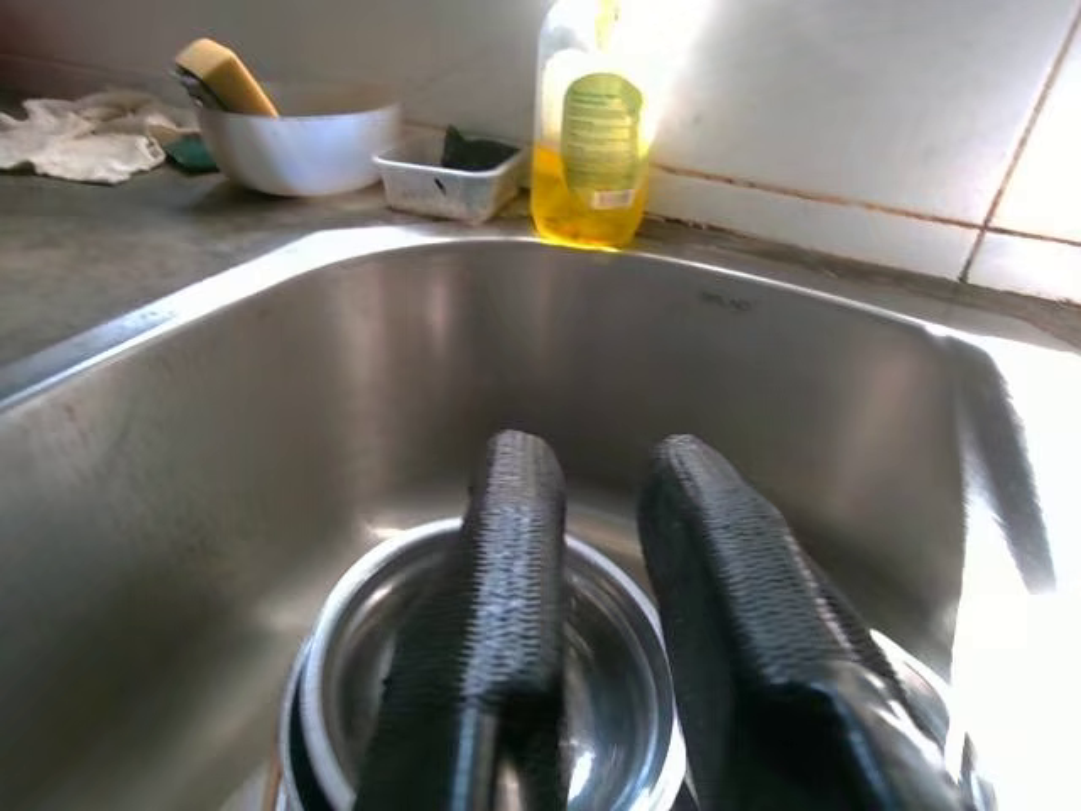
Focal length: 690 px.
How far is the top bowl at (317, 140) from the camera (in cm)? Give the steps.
True size ≈ 12.0 cm
Edges: (205, 140), (396, 140)
Size in pixels = 396 - 205 = 191 px
Depth = focal length * true size / size in pixels = 690 * 12.0 / 191 = 43.4 cm
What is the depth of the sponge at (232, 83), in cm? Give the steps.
True size ≈ 6.7 cm
Edges: (188, 47), (271, 116)
Size in pixels = sqrt((271 - 188)^2 + (116 - 47)^2) = 108 px
Depth = focal length * true size / size in pixels = 690 * 6.7 / 108 = 42.8 cm
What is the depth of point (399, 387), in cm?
40.3
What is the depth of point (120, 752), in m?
0.306
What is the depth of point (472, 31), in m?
0.443
